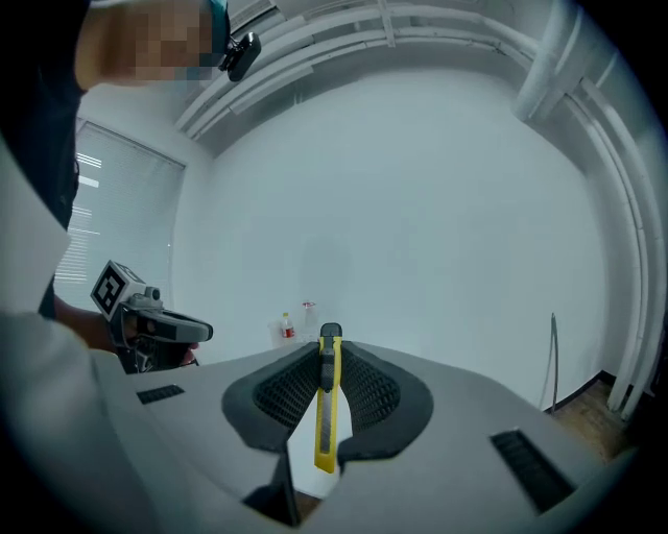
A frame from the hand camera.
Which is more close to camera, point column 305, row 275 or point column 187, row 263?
Point column 305, row 275 is in front.

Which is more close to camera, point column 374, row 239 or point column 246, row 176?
Point column 374, row 239 is in front.

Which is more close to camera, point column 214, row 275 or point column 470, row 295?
Point column 470, row 295 is in front.

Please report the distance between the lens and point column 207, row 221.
Roughly 1242 millimeters.

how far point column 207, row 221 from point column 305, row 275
Best guess: 1218 millimeters.

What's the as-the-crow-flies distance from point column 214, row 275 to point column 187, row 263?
Looks like 355 millimeters.

